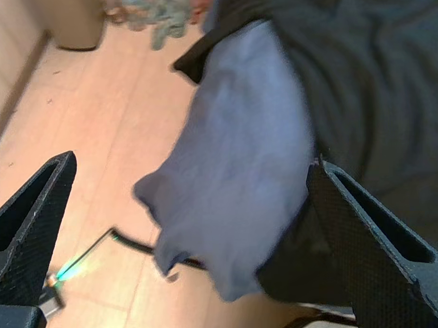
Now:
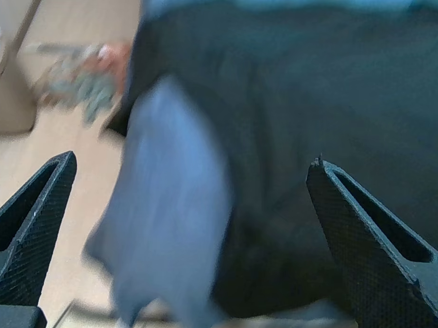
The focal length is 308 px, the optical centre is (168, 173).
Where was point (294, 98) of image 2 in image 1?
[417, 75]
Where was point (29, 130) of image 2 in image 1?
[94, 47]
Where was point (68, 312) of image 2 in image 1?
[107, 235]
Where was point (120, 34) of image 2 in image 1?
out of view
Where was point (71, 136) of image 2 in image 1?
[138, 57]
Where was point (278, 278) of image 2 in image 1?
[333, 276]
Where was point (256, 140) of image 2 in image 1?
[353, 121]
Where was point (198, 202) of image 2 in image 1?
[268, 179]
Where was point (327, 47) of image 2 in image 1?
out of view
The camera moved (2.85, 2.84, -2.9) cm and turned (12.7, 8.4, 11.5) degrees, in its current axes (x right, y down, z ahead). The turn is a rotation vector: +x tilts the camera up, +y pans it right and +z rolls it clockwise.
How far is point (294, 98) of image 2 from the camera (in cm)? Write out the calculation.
In image 1: (417, 75)
Lens distortion: small
Without the rotation = (417, 75) rotated by (-12.7, -8.4, -11.5) degrees = (325, 115)
Disparity in x = 325 - 294 = 31 px
Pixels from centre = 325 - 168 = 157 px
Depth = (focal length * move right - pixels from centre * move ahead) / disparity = (308 * 2.85 - 157 * (-2.9)) / 31 = (877.8 - (-455.3)) / 31 = 1333.1 / 31 = 43.0 cm
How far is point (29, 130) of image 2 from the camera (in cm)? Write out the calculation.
In image 1: (94, 47)
Lens distortion: small
Without the rotation = (94, 47) rotated by (-12.7, -8.4, -11.5) degrees = (33, 138)
Disparity in y = 138 - 130 = 8 px, too small to triangulate
Depth ≈ 117.1 cm
